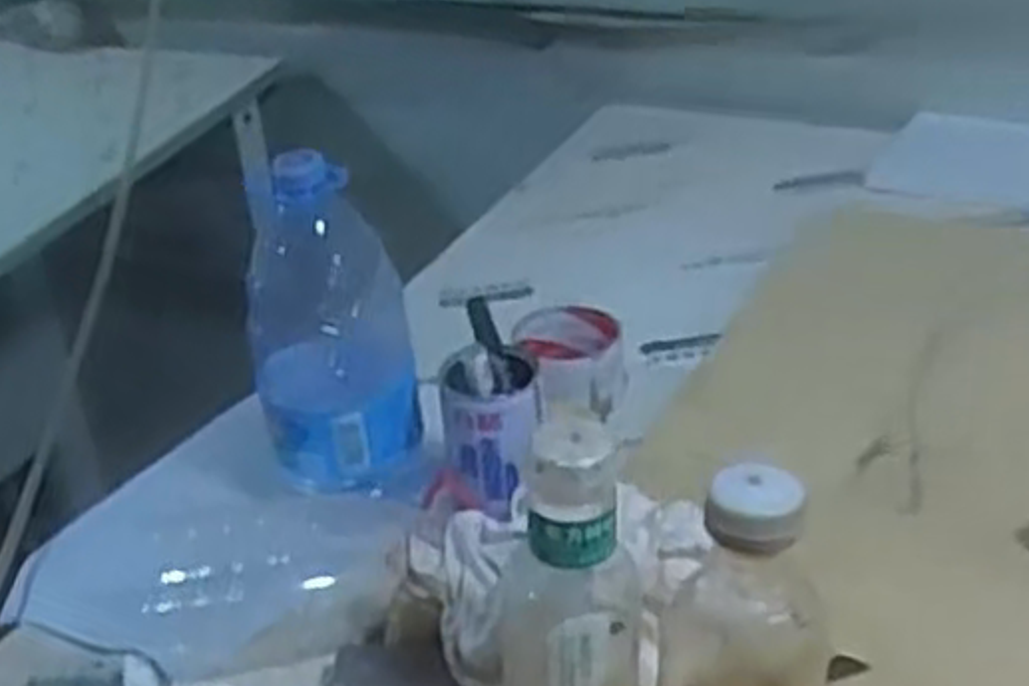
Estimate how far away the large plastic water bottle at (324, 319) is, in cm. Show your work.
Opposite edges: (303, 148), (353, 490)
Actual size ≈ 21.7 cm
Size in the image = sqrt((353 - 303)^2 + (490 - 148)^2) = 346 px
Focal length ≈ 1410 px
Distance = focal length * actual size / size in the image = 1410 * 21.7 / 346 = 88.4 cm
